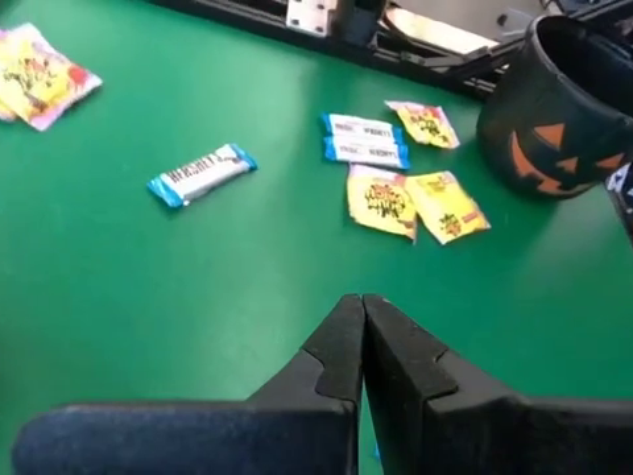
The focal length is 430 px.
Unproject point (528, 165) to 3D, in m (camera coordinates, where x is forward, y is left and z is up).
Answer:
(0.433, -0.218, 0.074)

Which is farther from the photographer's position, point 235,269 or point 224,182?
point 224,182

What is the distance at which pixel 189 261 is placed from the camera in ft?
1.06

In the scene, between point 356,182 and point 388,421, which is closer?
point 388,421

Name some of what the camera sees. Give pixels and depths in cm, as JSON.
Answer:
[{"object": "green bench", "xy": [99, 277], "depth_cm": 29.9}, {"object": "black bucket", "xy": [567, 118], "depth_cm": 37.8}, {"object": "white-blue packet", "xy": [202, 174], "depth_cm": 36.1}]

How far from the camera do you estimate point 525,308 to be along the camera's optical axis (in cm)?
38.9

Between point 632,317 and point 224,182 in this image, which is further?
point 632,317

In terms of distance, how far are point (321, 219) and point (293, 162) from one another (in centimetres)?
6.8

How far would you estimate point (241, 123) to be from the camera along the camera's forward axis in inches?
16.55

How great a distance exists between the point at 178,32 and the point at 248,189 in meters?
0.23

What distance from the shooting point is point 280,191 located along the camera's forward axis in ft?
1.26

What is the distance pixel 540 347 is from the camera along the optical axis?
369mm

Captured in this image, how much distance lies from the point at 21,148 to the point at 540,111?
44.8 centimetres

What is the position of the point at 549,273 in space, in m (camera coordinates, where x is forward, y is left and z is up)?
(0.422, -0.234, -0.036)

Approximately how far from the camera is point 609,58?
0.47 metres

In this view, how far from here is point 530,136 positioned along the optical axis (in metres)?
0.41

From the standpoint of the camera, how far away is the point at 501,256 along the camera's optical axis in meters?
0.42

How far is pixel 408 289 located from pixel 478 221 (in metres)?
0.12
